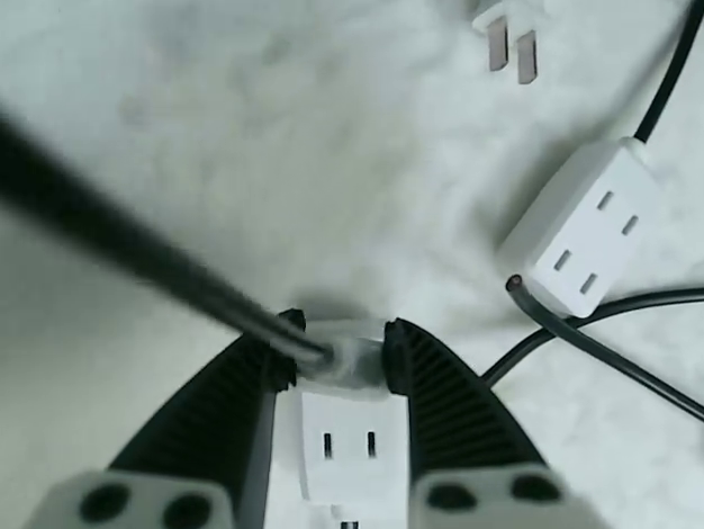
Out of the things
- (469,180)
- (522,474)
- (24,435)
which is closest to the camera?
(522,474)

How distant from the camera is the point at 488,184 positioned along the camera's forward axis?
0.559ft

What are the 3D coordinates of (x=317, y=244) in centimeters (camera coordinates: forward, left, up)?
(15.9, 1.1, 0.6)

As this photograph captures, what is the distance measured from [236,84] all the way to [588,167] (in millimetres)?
113

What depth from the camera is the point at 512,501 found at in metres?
0.076

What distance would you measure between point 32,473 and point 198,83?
120mm

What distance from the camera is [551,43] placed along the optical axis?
0.171 meters

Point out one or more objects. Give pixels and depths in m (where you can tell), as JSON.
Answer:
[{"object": "loose plug", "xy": [507, 37], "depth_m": 0.168}, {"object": "stiff black cord", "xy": [127, 235]}]

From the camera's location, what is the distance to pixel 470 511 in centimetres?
7.4

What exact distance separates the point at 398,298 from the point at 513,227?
1.80 inches

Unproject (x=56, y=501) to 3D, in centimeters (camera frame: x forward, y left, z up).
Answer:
(7.2, 4.2, -3.4)

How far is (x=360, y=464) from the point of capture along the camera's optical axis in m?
0.140

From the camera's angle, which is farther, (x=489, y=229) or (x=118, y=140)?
(x=489, y=229)

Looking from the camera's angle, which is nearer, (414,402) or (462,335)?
(414,402)

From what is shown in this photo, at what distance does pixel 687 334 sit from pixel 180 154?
0.185 meters

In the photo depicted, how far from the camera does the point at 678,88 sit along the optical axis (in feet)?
0.591

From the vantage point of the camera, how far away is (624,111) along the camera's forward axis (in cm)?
17.7

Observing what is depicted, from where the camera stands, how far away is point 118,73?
0.143 metres
